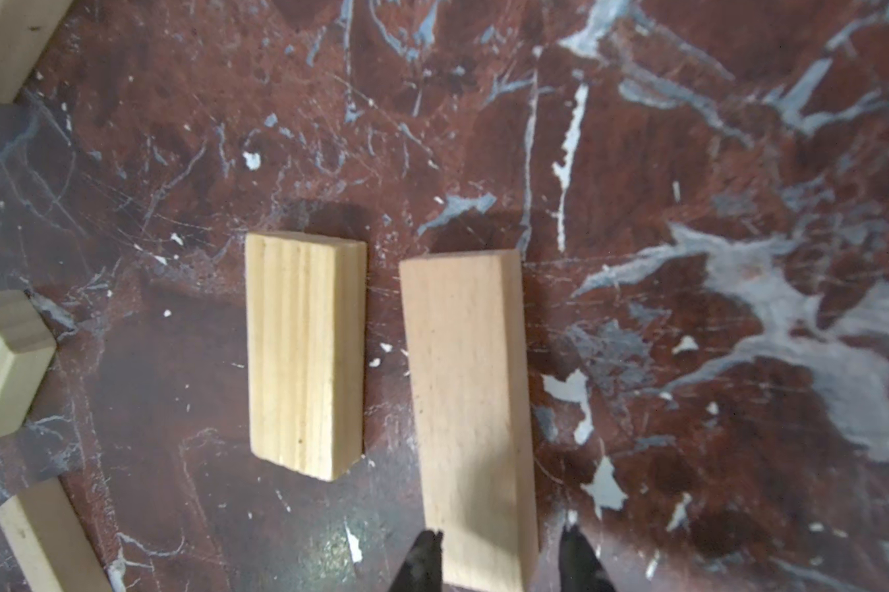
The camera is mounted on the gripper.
Input: For someone facing the lens head-on, which arm, left or right, could reach the broad-faced pale wood block near 307,273 without crossing their body?
Output: right
Input: When passing the broad-faced pale wood block near 307,273 over to the slanted block near 39,520, does the object travel rightward in the photo?
Output: no
Input: Would the horizontal pixel coordinate of the centre be smaller than that of the slanted block near 39,520?
Output: no
Input: If the broad-faced pale wood block near 307,273 and the slanted block near 39,520 swapped places, would the broad-faced pale wood block near 307,273 look smaller to the camera afterward?
Output: yes
